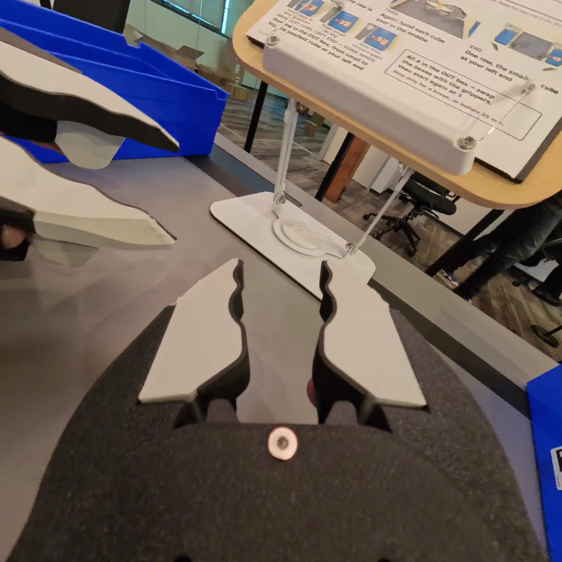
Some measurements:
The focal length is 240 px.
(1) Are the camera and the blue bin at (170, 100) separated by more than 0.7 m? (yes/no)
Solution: No.
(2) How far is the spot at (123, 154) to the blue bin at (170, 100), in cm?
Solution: ~9.5 cm.
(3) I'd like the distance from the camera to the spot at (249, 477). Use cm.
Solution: ~4.4 cm.
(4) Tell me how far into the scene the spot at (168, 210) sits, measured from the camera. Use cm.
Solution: ~28.1 cm.
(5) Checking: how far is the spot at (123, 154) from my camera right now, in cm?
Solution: ~31.6 cm.
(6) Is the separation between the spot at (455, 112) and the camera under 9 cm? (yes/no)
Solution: No.
